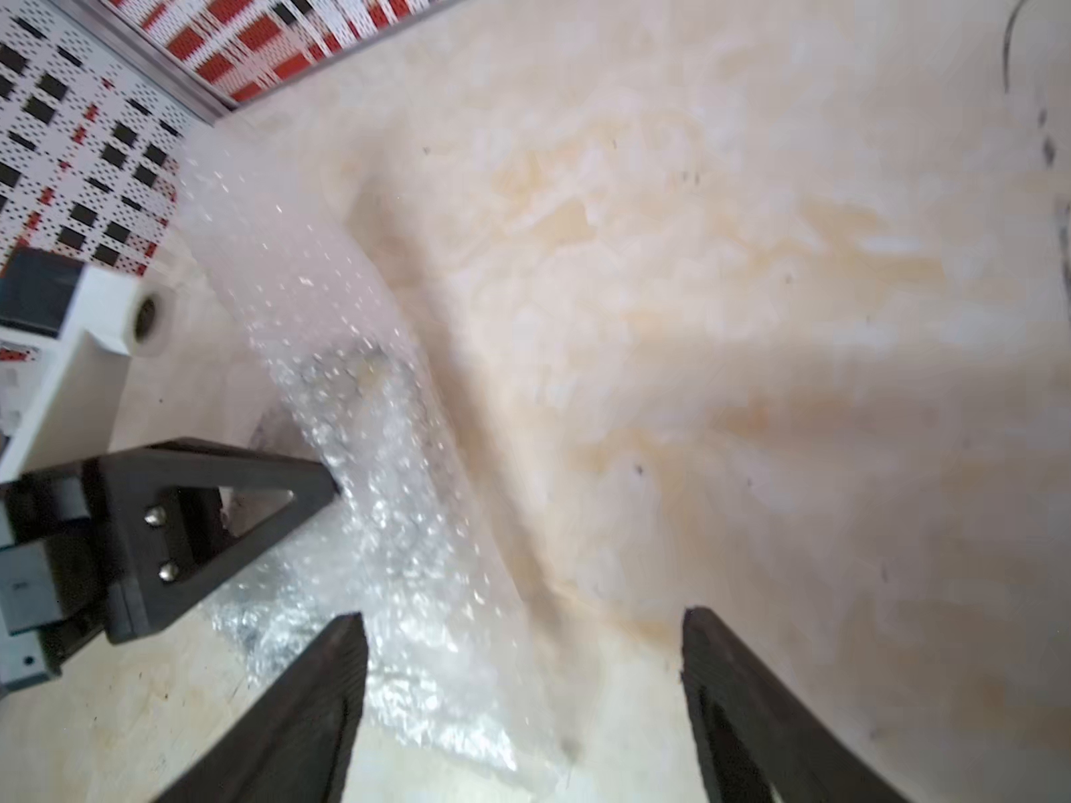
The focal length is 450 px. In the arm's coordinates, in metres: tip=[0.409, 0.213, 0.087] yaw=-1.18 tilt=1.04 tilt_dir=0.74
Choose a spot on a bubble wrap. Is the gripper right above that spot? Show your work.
Bubble wrap: pixel (393, 556)
Spot straight below the gripper: (624, 651)
Offset right in the image ≈ -0.086 m
Offset up in the image ≈ 0.031 m
Image right, in the arm's axes = (cos(yaw), sin(yaw)) = (cos(-1.18), sin(-1.18)) = (0.381, -0.925)
Image up, in the arm's axes = (-sin(yaw), cos(yaw)) = (0.925, 0.381)
Move = offset right * image right + offset up * image up = -0.086 * (0.381, -0.925) + 0.031 * (0.925, 0.381) = (-0.004, 0.091) m
Goal = tip + move = (0.409, 0.213) + (-0.004, 0.091) = (0.405, 0.304) m
Distance to move = sqrt((-0.004)^2 + 0.091^2) = 0.091 m
Lined up (within 0.02 m)? 0.091 >= 0.02, so no
